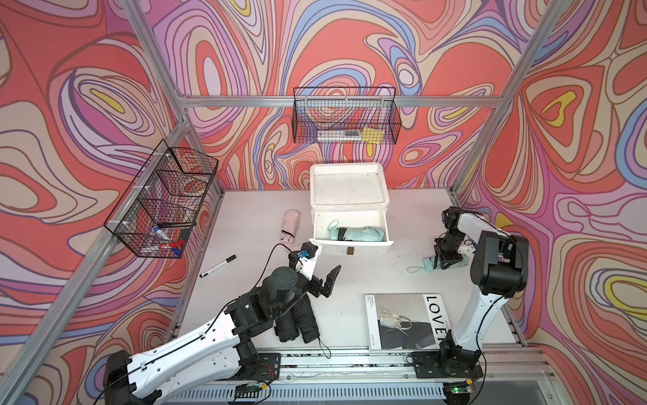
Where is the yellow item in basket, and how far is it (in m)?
(370, 134), 0.924 m
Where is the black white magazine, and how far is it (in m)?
(394, 322), 0.797 m
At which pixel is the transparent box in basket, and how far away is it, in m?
(325, 135), 0.834 m
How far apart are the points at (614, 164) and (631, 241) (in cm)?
17.5
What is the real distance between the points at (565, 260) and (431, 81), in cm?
69.6
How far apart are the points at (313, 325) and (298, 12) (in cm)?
96.5
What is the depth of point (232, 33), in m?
0.773
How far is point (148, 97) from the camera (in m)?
0.780
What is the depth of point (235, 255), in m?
0.991
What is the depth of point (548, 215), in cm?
74.2
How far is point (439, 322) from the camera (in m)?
0.790
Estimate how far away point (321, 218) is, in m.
0.914
